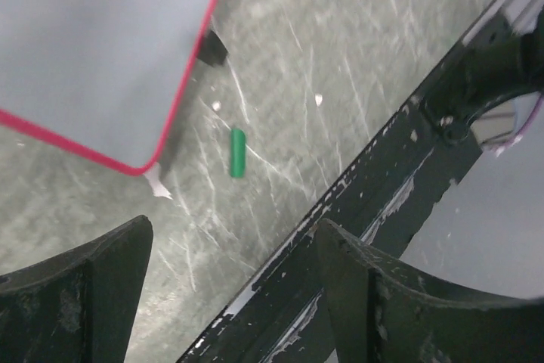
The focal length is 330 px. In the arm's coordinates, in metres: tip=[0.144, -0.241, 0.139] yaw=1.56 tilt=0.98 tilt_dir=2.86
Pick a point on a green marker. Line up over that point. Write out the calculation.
Green marker: at (237, 136)
Where the gripper would land: (178, 209)
Error right in the picture ≈ 0.048 m
Error up in the picture ≈ 0.064 m
Picture right, in the arm's axes = (cos(yaw), sin(yaw)) = (cos(1.56), sin(1.56)) = (0.011, 1.000)
Picture up, in the arm's axes = (-sin(yaw), cos(yaw)) = (-1.000, 0.011)
Move = error right · picture right + error up · picture up = 0.048 · (0.011, 1.000) + 0.064 · (-1.000, 0.011) = (-0.063, 0.049) m
Target = tip + move = (0.144, -0.241) + (-0.063, 0.049) = (0.081, -0.192) m
Distance to move = √((-0.063)² + 0.049²) = 0.080 m
Lined up to begin with (within 0.02 m)? 0.080 ≥ 0.02, so no
